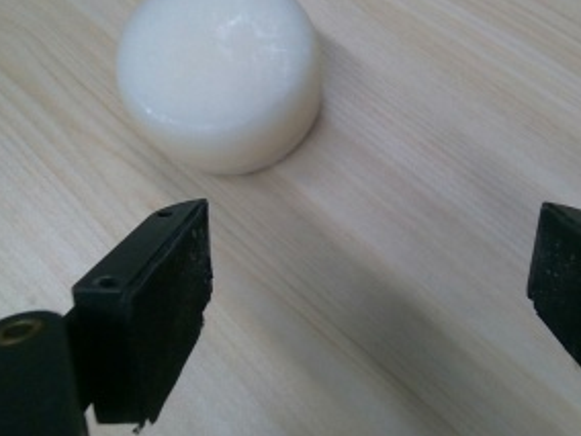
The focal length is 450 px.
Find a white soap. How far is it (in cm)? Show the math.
Position in the image: (219, 68)
Opposite edges: (117, 73), (322, 73)
Apparent span = 322 - 117 = 205 px
True span ≈ 6.4 cm
Depth = focal length × true span / apparent span = 450 × 6.4 / 205 = 14.0 cm
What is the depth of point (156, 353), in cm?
7.1
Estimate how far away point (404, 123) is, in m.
0.17
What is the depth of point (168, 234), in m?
0.08
